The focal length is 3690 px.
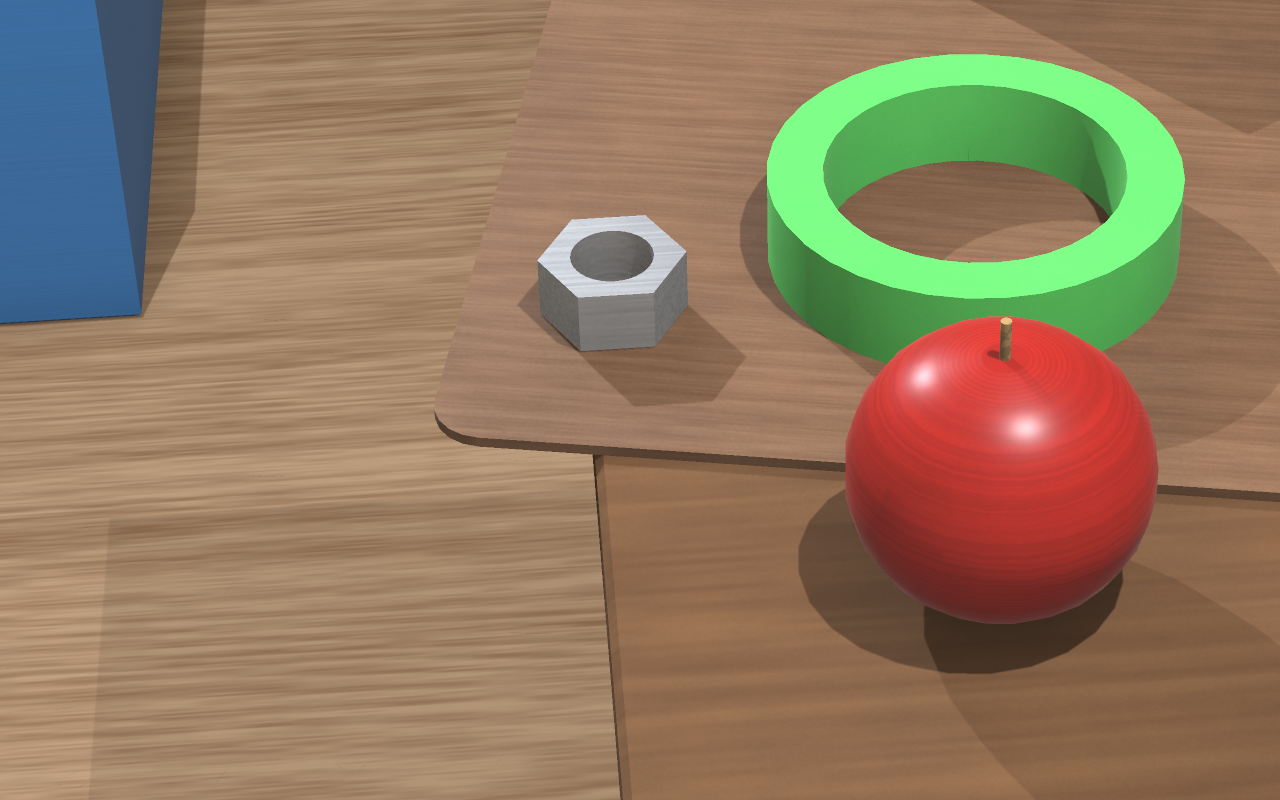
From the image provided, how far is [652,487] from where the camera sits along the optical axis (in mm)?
874

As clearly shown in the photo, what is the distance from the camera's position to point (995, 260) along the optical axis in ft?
3.065

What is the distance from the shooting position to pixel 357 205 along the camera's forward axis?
237.9 cm

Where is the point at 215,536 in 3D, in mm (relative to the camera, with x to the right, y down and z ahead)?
(-245, 79, 2133)

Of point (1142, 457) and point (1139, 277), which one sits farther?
point (1139, 277)

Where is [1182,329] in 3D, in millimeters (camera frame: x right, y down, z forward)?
(134, -17, 910)

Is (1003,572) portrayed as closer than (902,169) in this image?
Yes

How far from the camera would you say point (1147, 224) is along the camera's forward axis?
90.4 cm

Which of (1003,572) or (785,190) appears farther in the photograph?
(785,190)

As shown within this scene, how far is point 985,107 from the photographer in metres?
0.957

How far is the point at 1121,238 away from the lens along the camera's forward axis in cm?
90.0

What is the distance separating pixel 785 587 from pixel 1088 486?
0.278ft

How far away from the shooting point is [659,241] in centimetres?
91.6

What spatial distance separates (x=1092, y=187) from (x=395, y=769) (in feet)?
3.575

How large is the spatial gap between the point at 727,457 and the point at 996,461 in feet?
0.339

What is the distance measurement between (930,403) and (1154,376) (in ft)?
0.373

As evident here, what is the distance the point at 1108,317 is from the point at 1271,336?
0.042 m

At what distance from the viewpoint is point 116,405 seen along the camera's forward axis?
7.312 ft

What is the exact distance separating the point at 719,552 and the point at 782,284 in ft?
0.311

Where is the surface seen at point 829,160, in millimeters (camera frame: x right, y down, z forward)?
(48, -61, 936)

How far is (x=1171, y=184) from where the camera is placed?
0.916 meters

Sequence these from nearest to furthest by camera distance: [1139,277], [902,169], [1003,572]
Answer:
[1003,572]
[1139,277]
[902,169]

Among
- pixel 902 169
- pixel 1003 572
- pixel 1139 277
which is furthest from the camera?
pixel 902 169
